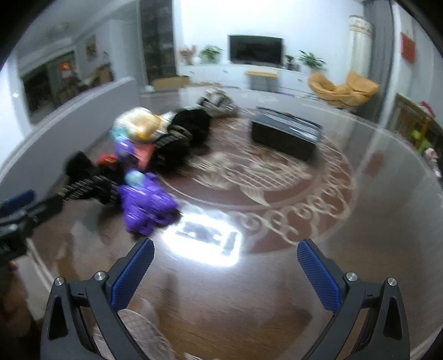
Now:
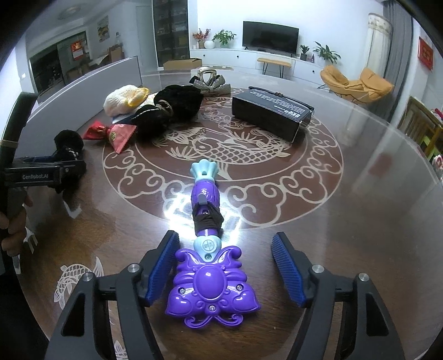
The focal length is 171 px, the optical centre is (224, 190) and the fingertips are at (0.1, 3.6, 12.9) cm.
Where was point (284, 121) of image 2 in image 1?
[301, 143]
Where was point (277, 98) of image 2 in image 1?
[288, 119]
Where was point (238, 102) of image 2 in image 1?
[254, 125]
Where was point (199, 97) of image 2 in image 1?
[209, 119]
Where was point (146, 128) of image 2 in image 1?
[171, 157]
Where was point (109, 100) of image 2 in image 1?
[119, 128]
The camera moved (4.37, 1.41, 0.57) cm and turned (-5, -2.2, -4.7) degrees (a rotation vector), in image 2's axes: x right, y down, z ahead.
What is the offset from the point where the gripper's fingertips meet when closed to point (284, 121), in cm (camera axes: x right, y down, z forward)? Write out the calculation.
Match in image 1: (301, 143)
Lens distortion: too large to triangulate
Estimated depth: about 19.3 cm
Right of the camera: about 7.5 cm
Down from the camera: about -8.6 cm
Offset = (right, down, depth) - fingertips = (7.5, -8.6, 19.3) - (0.1, 3.6, 12.9) = (7.4, -12.2, 6.4) cm
Between the fingers? no
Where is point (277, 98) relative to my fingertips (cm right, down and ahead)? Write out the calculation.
Match in image 1: (288, 119)
Lens distortion: too large to triangulate
Estimated depth: about 22.0 cm
Right of the camera: about 7.8 cm
Down from the camera: about -13.8 cm
Offset = (right, down, depth) - fingertips = (7.8, -13.8, 22.0) - (0.1, 3.6, 12.9) = (7.7, -17.4, 9.1) cm
Between the fingers? no
